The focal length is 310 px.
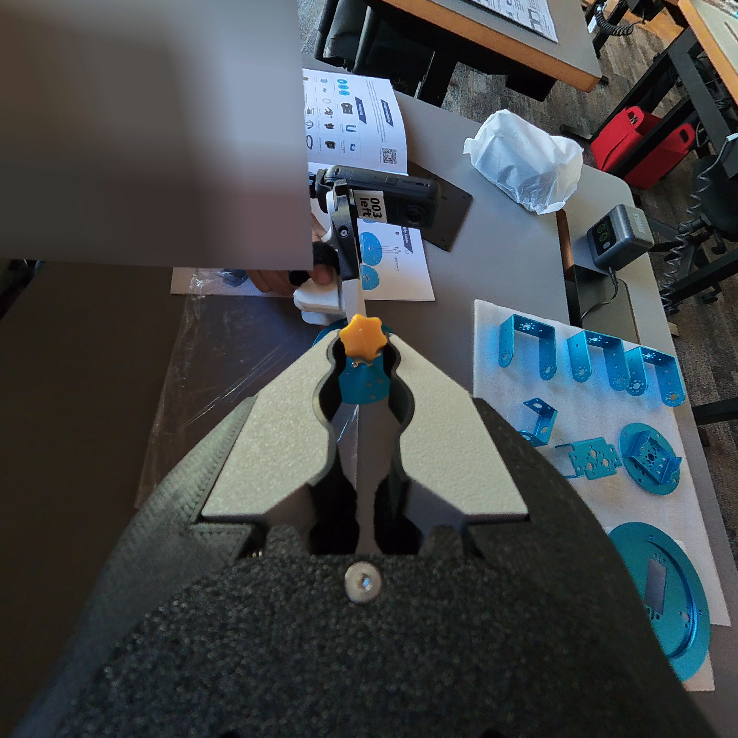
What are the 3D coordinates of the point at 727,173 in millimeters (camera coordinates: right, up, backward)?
(1242, 677, -1073)

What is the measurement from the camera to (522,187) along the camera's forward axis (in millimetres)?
467

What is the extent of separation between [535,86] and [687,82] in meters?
0.986

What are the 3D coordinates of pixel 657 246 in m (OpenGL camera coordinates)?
(1.503, 0.639, -1.611)

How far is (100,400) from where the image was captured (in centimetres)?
25.6

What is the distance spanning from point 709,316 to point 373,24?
7.277ft

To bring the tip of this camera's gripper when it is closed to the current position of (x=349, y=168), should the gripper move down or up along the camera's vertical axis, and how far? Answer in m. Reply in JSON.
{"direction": "up", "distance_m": 0.175}

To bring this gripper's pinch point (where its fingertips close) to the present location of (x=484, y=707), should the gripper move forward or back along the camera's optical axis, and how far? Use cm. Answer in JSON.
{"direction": "back", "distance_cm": 11.4}

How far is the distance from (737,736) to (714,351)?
2082 mm

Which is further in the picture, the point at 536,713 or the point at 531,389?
the point at 531,389

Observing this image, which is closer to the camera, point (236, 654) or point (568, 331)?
point (236, 654)

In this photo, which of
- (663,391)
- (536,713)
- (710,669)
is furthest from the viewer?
(663,391)

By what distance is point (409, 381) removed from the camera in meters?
0.101

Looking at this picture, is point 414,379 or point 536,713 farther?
point 414,379

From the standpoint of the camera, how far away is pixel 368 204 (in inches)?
12.04

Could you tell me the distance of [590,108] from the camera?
2.407 metres

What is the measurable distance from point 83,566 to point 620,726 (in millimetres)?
305

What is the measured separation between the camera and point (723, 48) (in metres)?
1.150

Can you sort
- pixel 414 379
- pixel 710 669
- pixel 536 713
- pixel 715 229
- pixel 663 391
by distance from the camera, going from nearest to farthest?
pixel 536 713, pixel 414 379, pixel 710 669, pixel 663 391, pixel 715 229

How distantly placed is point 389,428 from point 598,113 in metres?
3.418

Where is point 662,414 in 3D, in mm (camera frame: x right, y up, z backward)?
(371, -58, -391)

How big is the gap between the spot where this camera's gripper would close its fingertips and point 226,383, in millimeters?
188

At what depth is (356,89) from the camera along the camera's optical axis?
0.475 meters

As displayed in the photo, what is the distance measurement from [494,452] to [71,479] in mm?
304

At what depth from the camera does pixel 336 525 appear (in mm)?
262

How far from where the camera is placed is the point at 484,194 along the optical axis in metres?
0.481

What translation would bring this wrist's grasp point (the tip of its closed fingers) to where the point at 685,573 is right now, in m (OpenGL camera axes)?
(0.302, -0.210, -0.142)
